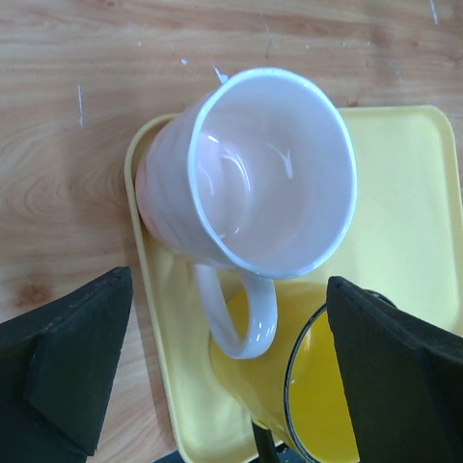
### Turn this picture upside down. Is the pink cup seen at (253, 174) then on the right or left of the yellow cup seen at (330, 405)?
right

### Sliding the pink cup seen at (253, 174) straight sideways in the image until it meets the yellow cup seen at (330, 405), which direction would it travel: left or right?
right

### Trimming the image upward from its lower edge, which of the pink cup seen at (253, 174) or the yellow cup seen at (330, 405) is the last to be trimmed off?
the pink cup

